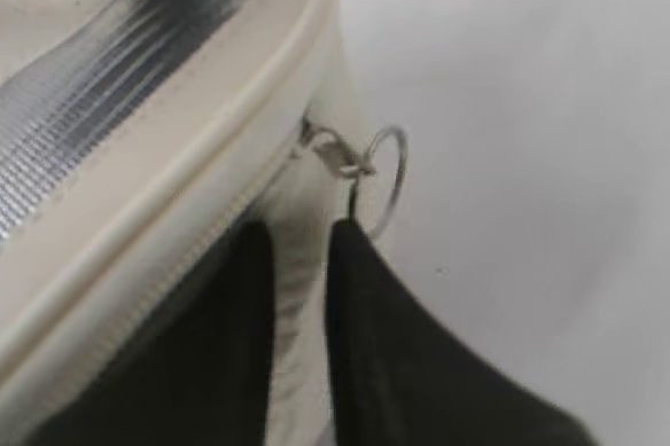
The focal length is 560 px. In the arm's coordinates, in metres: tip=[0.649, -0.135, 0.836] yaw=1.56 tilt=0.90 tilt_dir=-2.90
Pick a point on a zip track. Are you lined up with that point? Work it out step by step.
Zip track: pixel (155, 280)
Spot straight below the gripper: (345, 303)
Error right in the image: about -0.013 m
Error up in the image: about -0.009 m (as if seen from straight overhead; perspective puts the point's pixel above the landing spot)
Image right, in the arm's axes = (cos(yaw), sin(yaw)) = (cos(1.56), sin(1.56)) = (0.011, 1.000)
Image up, in the arm's axes = (-sin(yaw), cos(yaw)) = (-1.000, 0.011)
Move = error right * image right + error up * image up = -0.013 * (0.011, 1.000) + (-0.009) * (-1.000, 0.011) = (0.009, -0.013) m
Target = tip + move = (0.649, -0.135) + (0.009, -0.013) = (0.658, -0.148) m
Length of the move = sqrt(0.009^2 + (-0.013)^2) = 0.016 m
Lined up (within 0.02 m)? 0.016 < 0.02, so yes
